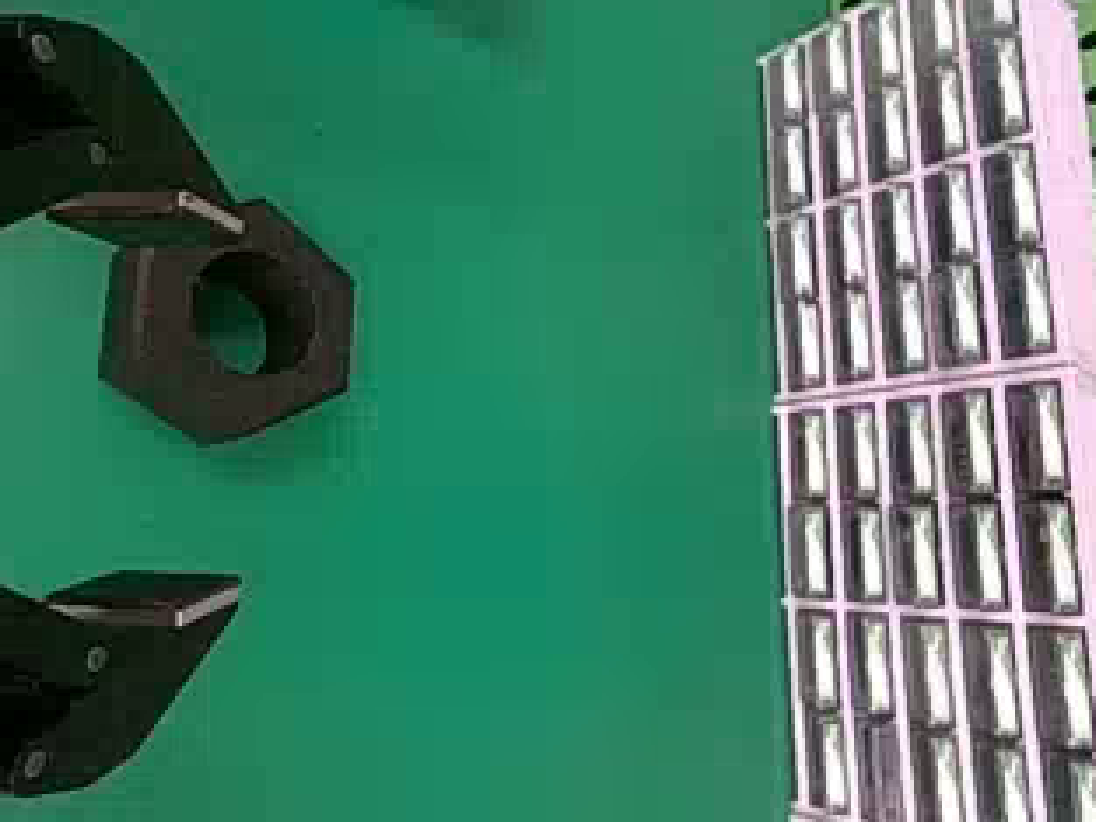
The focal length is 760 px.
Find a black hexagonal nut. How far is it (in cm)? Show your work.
Position in the image: (218, 404)
Opposite edges: (104, 374), (349, 281)
Span in the image = √((349 − 104)² + (374 − 281)²) = 262 px
Physical span ≈ 10.1 cm
Depth = focal length × physical span / span in the image = 760 × 10.1 / 262 = 29.3 cm
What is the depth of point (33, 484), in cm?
27.8
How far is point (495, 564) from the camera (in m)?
0.423
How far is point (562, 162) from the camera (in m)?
0.502
